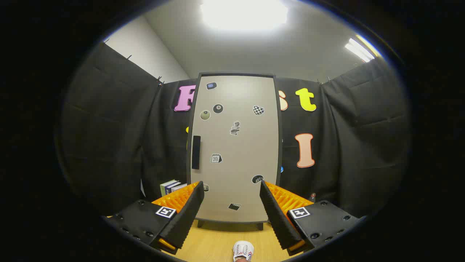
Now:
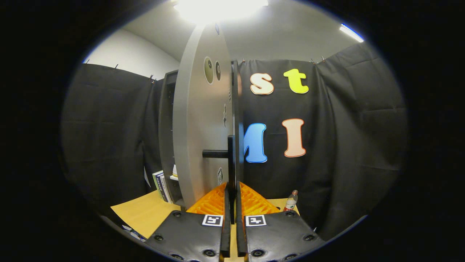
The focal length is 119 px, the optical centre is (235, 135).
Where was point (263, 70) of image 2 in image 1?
[278, 87]
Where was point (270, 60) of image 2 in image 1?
[284, 79]
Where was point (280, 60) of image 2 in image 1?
[292, 79]
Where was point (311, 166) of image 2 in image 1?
[318, 175]
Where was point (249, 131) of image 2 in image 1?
hidden
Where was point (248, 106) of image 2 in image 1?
hidden
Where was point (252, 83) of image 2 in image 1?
hidden
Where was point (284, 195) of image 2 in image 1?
hidden
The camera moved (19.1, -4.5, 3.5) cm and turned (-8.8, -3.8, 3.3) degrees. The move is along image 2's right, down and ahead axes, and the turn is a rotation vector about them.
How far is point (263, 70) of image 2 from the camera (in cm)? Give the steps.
In image 1: (278, 87)
Lens distortion: too large to triangulate
Depth: about 80.2 cm
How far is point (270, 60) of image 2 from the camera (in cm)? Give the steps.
In image 1: (284, 79)
Lens distortion: too large to triangulate
Depth: about 78.9 cm
